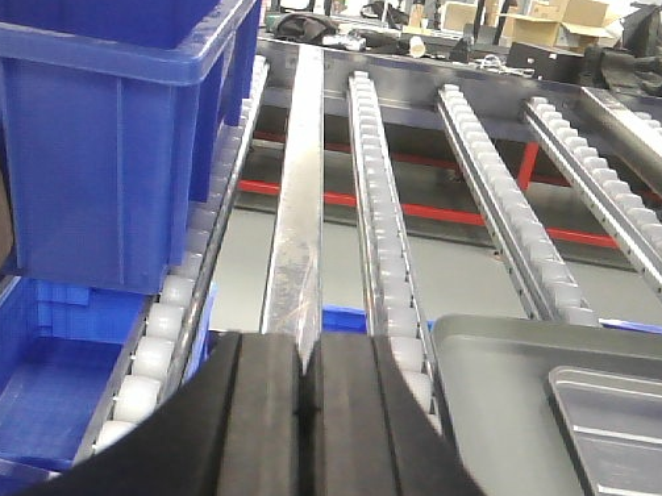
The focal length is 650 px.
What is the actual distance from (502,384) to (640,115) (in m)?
0.789

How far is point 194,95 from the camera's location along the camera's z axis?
0.383 meters

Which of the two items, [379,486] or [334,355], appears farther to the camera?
[334,355]

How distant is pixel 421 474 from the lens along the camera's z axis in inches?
3.20

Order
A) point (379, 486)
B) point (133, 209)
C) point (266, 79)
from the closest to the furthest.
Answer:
point (379, 486) → point (133, 209) → point (266, 79)

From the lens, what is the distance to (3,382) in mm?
1071

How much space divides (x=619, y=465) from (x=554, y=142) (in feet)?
2.126

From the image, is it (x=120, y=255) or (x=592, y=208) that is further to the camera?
(x=592, y=208)

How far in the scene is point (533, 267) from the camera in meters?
0.608

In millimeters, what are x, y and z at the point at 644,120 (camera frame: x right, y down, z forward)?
(487, -200, 1052)

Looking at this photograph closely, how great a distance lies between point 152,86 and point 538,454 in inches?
12.01

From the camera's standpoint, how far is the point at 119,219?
41.0 cm

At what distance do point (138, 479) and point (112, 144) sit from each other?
0.339m

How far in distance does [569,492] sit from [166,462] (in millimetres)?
345

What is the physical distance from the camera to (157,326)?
0.445m

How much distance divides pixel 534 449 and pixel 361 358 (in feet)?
1.050

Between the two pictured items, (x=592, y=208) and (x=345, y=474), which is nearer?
(x=345, y=474)

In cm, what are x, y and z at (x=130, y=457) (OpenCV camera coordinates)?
(-2.4, 2.5, 7.7)

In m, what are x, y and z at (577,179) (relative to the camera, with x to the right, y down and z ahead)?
(0.318, -0.089, 0.867)

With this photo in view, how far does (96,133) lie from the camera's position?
0.376 m

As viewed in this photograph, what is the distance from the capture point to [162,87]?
0.359 metres

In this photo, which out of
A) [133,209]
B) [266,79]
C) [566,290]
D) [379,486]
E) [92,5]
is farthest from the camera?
[266,79]

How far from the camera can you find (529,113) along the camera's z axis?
1.052 m
